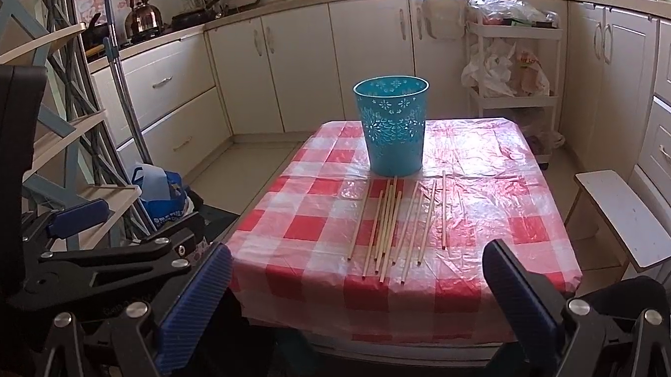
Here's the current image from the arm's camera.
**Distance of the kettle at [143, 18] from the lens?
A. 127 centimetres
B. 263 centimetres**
A

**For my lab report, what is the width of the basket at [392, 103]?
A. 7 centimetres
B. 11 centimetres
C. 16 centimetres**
B

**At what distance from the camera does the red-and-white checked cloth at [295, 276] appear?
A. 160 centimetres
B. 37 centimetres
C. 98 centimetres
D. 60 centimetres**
B

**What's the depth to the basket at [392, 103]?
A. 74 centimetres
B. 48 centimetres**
B

